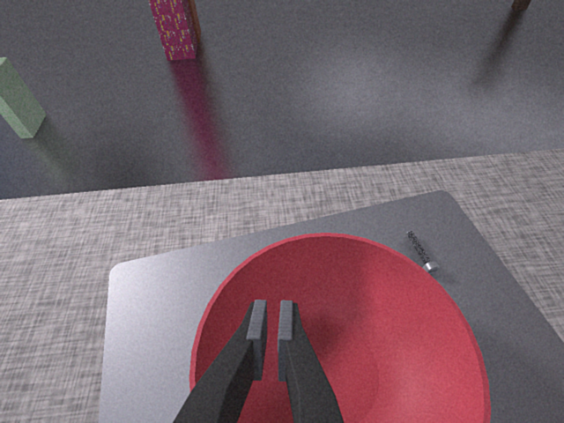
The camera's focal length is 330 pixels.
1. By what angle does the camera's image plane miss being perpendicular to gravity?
About 38 degrees.
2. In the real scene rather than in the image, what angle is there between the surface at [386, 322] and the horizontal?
About 39 degrees.
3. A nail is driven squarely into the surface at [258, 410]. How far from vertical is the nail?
About 37 degrees.
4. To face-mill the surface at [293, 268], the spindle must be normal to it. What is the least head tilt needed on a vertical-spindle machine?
About 56 degrees.
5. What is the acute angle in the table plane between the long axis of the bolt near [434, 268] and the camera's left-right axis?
About 75 degrees.
